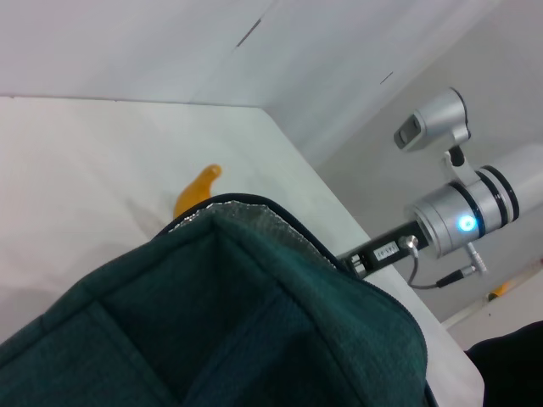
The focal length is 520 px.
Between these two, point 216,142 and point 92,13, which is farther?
point 216,142

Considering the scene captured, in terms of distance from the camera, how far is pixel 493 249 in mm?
1613

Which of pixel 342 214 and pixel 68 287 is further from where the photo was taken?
pixel 342 214

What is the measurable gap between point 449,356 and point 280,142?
43.5cm

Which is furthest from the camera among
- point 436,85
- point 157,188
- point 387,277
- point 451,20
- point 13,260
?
point 436,85

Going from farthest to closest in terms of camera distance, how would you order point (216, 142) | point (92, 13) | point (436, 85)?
point (436, 85) → point (216, 142) → point (92, 13)

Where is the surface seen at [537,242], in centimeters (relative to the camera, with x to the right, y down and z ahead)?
(81.6, 11.2, 157.1)

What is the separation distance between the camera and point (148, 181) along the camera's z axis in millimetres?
528

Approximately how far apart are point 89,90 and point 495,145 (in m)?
1.345

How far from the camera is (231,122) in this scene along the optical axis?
77.6cm

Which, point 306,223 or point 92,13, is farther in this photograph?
point 306,223

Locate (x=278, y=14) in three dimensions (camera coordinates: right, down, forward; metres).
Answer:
(0.016, -0.238, 0.646)

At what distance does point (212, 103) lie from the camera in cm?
75.0

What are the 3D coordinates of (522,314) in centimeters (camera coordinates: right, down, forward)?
(80.5, 34.1, 164.1)

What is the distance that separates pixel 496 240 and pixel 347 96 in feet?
2.406

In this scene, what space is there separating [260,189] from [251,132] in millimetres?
145

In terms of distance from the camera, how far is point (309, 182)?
2.820 ft

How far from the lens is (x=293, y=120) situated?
1.107 metres

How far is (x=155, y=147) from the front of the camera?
57.8 centimetres

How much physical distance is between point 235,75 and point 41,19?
344 millimetres

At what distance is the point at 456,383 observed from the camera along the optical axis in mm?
762

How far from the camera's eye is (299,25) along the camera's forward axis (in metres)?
0.713

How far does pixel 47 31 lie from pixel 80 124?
107 mm
